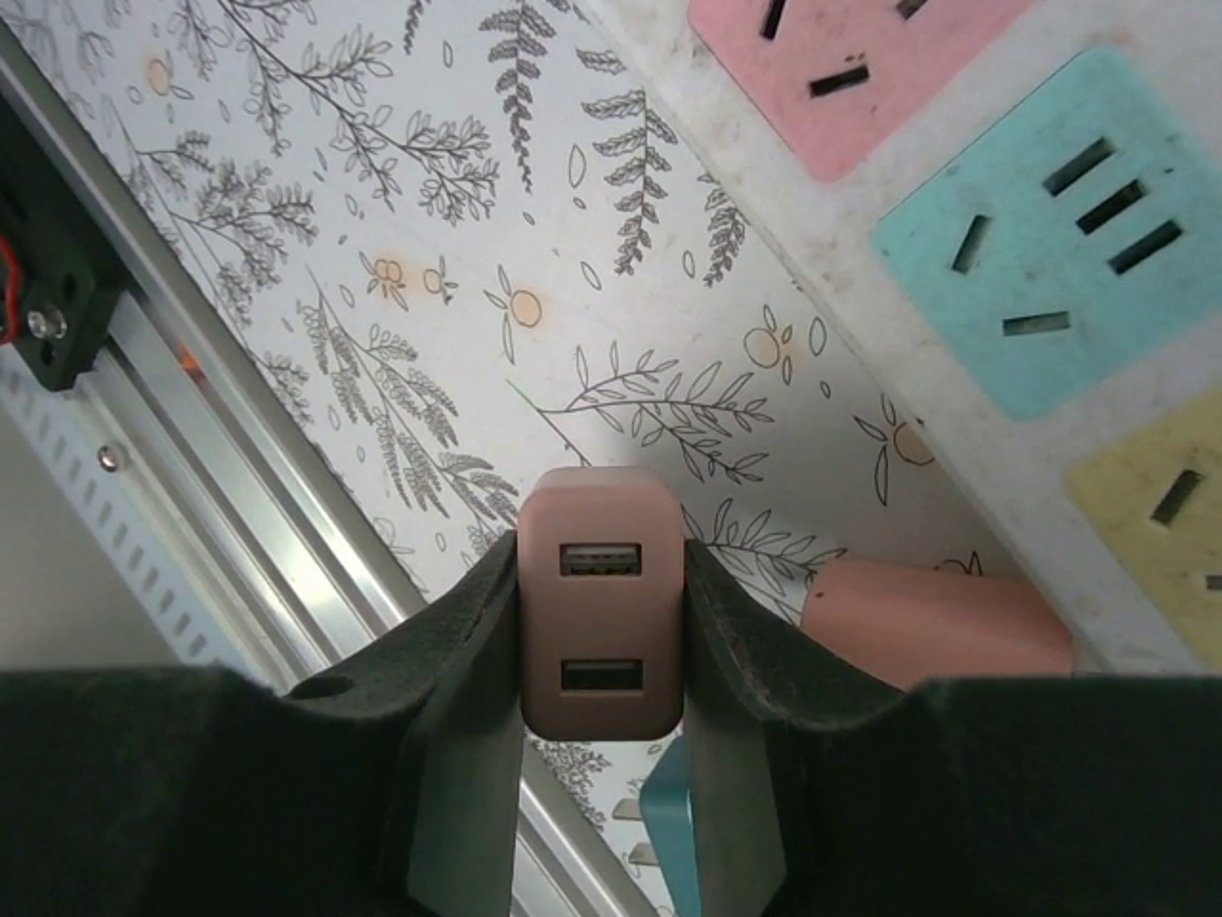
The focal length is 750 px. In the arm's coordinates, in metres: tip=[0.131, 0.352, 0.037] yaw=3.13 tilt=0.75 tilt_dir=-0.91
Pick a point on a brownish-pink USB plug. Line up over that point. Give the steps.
Brownish-pink USB plug: pixel (600, 640)
Spot straight below the gripper: (663, 511)
Gap right in the picture ≈ 0.017 m, after correcting for the viewing angle (in raw pixels, the point is left of the landing spot)
Gap up in the picture ≈ 0.001 m
Picture right, in the arm's axes = (cos(yaw), sin(yaw)) = (cos(3.13), sin(3.13)) = (-1.000, 0.012)
Picture up, in the arm's axes = (-sin(yaw), cos(yaw)) = (-0.012, -1.000)
Move = gap right · picture right + gap up · picture up = 0.017 · (-1.000, 0.012) + 0.001 · (-0.012, -1.000) = (-0.017, -0.001) m
New position = tip + move = (0.131, 0.352) + (-0.017, -0.001) = (0.114, 0.351) m
Distance to move = √((-0.017)² + (-0.001)²) = 0.017 m
Lined up before the move (within 0.02 m)? 0.017 < 0.02, so yes
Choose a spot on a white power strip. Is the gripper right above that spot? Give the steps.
White power strip: pixel (955, 191)
Spot straight below the gripper: (663, 511)
Gap right in the picture ≈ 0.056 m
Gap up in the picture ≈ 0.068 m
Picture right, in the arm's axes = (cos(yaw), sin(yaw)) = (cos(3.13), sin(3.13)) = (-1.000, 0.012)
Picture up, in the arm's axes = (-sin(yaw), cos(yaw)) = (-0.012, -1.000)
Move = gap right · picture right + gap up · picture up = 0.056 · (-1.000, 0.012) + 0.068 · (-0.012, -1.000) = (-0.057, -0.067) m
New position = tip + move = (0.131, 0.352) + (-0.057, -0.067) = (0.074, 0.285) m
Distance to move = √((-0.057)² + (-0.067)²) = 0.088 m
Lined up (within 0.02 m)? 0.088 ≥ 0.02, so no
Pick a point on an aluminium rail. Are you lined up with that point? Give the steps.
Aluminium rail: pixel (210, 440)
Spot straight below the gripper: (663, 511)
Gap right in the picture ≈ -0.168 m
Gap up in the picture ≈ -0.008 m, after correcting for the viewing angle (in raw pixels, the point is above the landing spot)
Picture right, in the arm's axes = (cos(yaw), sin(yaw)) = (cos(3.13), sin(3.13)) = (-1.000, 0.012)
Picture up, in the arm's axes = (-sin(yaw), cos(yaw)) = (-0.012, -1.000)
Move = gap right · picture right + gap up · picture up = -0.168 · (-1.000, 0.012) + (-0.008) · (-0.012, -1.000) = (0.168, 0.006) m
New position = tip + move = (0.131, 0.352) + (0.168, 0.006) = (0.299, 0.358) m
Distance to move = √(0.168² + 0.006²) = 0.168 m
Lined up (within 0.02 m)? 0.168 ≥ 0.02, so no
